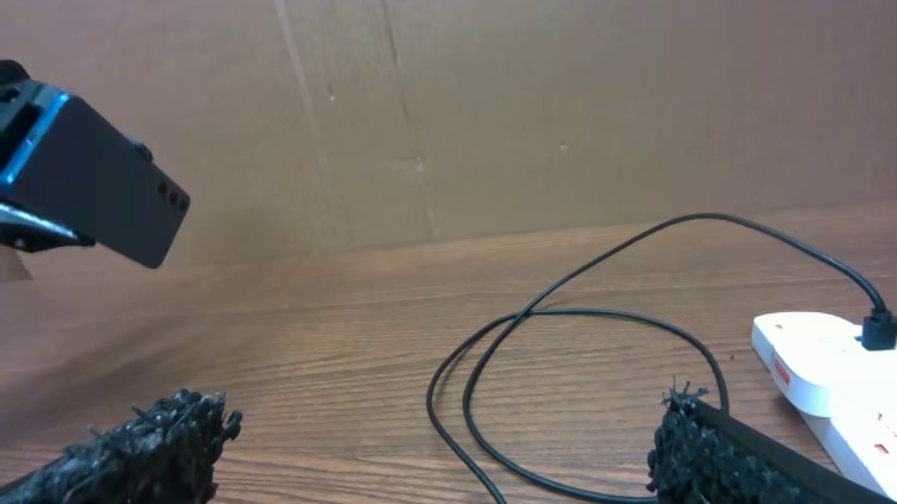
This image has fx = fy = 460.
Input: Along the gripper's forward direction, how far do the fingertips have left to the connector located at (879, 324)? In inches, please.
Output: 5.5
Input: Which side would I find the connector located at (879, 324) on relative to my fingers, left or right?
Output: right
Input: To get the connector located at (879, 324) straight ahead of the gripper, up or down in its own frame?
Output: down
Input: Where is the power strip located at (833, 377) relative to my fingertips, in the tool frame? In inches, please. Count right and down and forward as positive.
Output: [8.7, 4.0, 5.2]
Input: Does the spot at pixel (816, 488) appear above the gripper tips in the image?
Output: no
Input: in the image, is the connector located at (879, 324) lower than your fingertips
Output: no
